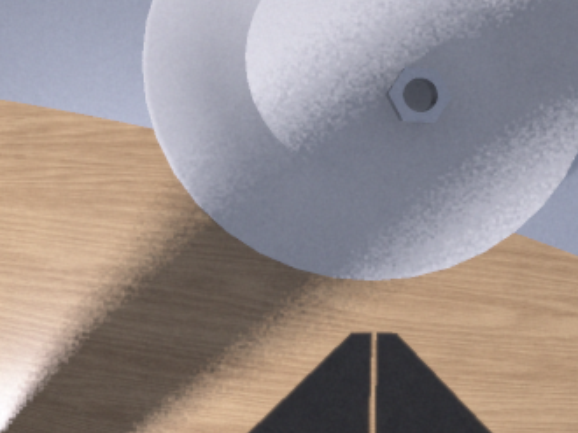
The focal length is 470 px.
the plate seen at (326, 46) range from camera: 220 millimeters
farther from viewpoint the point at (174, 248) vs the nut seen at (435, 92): The point at (174, 248)
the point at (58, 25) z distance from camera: 232 millimeters
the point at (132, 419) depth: 280 millimeters
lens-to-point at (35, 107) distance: 243 millimeters
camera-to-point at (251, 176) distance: 228 millimeters
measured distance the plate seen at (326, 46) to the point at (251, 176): 72 millimeters
